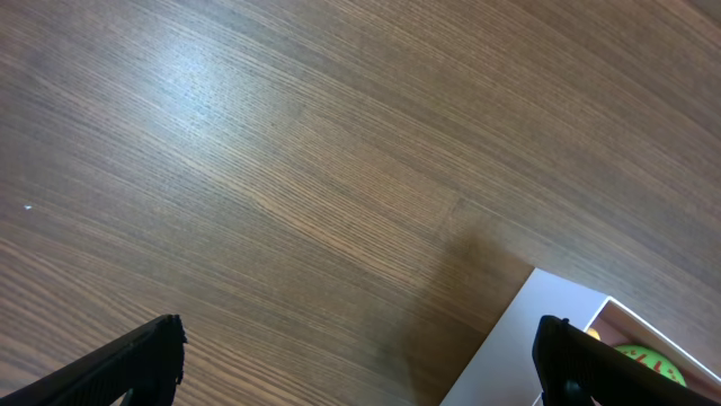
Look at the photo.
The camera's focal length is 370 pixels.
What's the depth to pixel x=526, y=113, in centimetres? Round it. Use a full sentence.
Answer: Pixel x=526, y=113 lies at roughly 35 cm from the camera.
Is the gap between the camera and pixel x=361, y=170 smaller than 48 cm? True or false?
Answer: True.
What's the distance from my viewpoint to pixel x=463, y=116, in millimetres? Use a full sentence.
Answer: Pixel x=463, y=116 is at a depth of 343 mm.
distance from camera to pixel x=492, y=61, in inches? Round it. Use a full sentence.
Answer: The camera sees pixel x=492, y=61 at a depth of 14 in.
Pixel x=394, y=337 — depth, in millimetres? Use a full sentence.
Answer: Along the camera's viewing axis, pixel x=394, y=337 is 342 mm out.
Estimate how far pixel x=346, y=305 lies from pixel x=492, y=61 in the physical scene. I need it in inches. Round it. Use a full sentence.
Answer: Between pixel x=492, y=61 and pixel x=346, y=305, the distance is 10 in.
